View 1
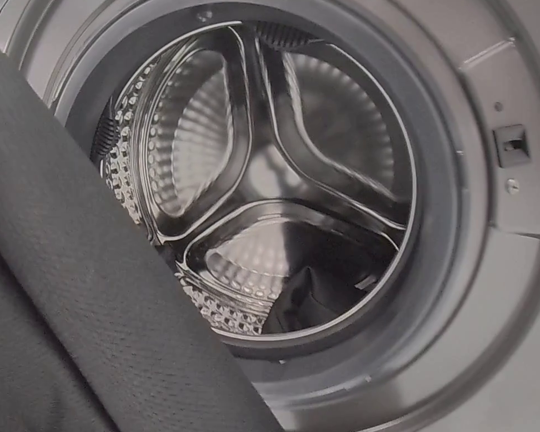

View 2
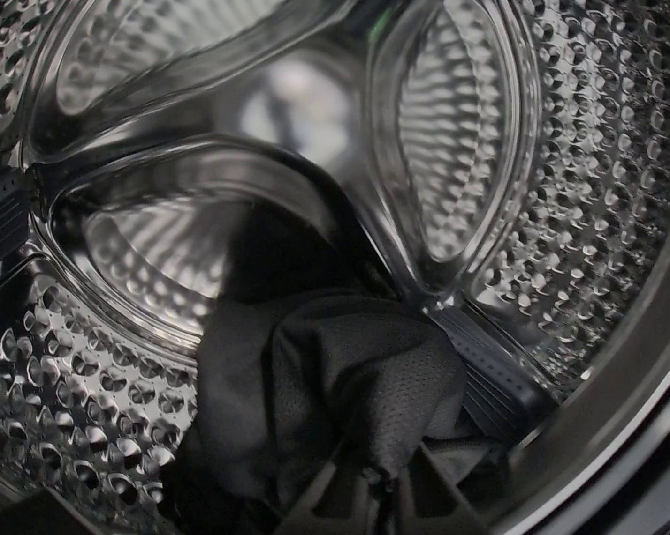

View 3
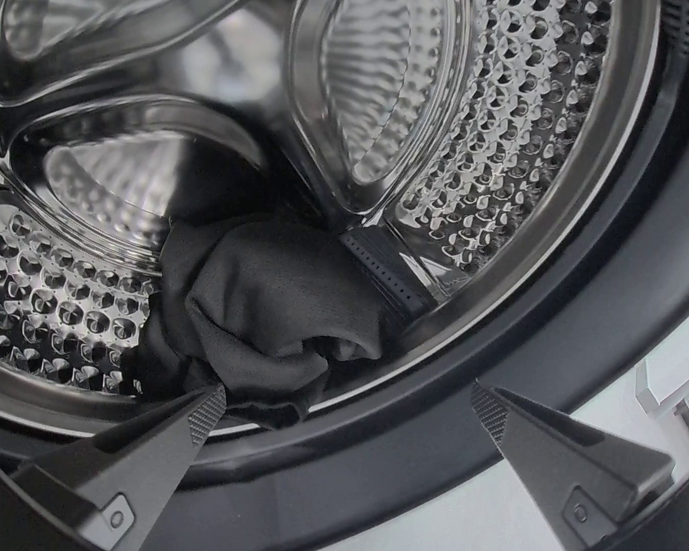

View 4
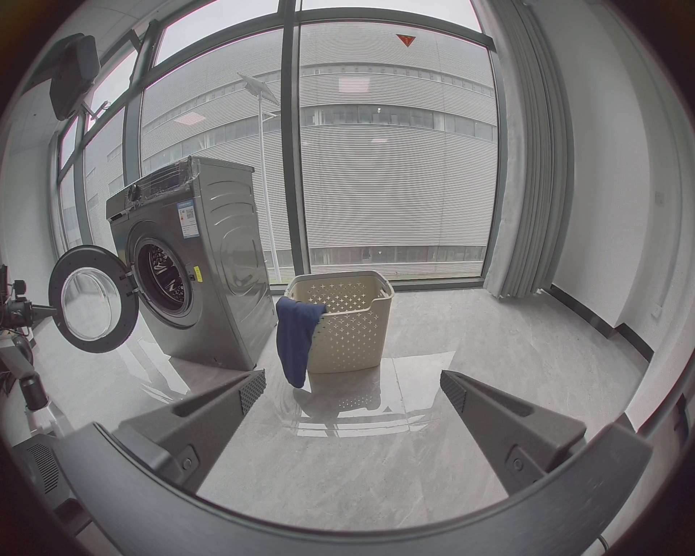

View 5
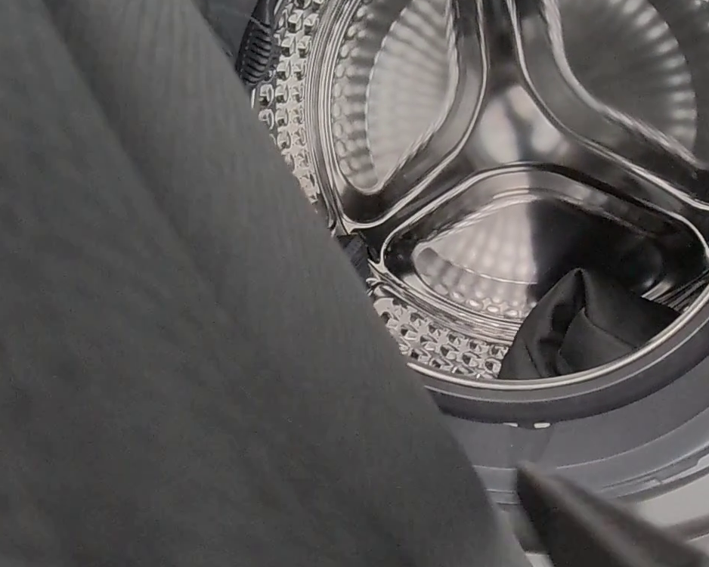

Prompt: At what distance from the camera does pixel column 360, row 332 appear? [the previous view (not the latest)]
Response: It's roughly 64.2cm from the lens.

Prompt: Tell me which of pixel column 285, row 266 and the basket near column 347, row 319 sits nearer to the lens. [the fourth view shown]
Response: The nearer one is the basket near column 347, row 319.

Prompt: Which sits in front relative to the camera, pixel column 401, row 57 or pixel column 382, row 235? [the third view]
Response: The nearer one is pixel column 401, row 57.

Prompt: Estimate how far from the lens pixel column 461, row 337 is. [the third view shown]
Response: 15.4cm.

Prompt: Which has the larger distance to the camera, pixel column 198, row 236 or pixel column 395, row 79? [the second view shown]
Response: Probably pixel column 198, row 236.

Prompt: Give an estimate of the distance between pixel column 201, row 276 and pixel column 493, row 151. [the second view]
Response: Around 33.1cm, point to point.

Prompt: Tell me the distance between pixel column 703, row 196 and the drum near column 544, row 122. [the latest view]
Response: They're about 18.1cm apart.

